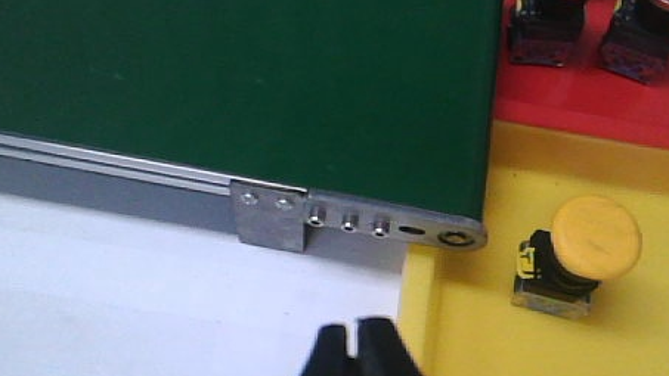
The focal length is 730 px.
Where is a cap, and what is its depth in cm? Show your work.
Location: (595, 235)
Opposite edges: (551, 237), (641, 237)
Apparent size = 641 − 551 = 90 px
Physical size ≈ 3.7 cm
Depth = focal length × physical size / apparent size = 730 × 3.7 / 90 = 30.0 cm
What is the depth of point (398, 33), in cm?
35.0
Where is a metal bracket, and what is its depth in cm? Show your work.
Location: (268, 211)
Opposite edges: (234, 212), (303, 220)
Apparent size = √((303 − 234)² + (220 − 212)²) = 69 px
Physical size ≈ 3.3 cm
Depth = focal length × physical size / apparent size = 730 × 3.3 / 69 = 34.9 cm
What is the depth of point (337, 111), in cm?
32.9
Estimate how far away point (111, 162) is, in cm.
31.3
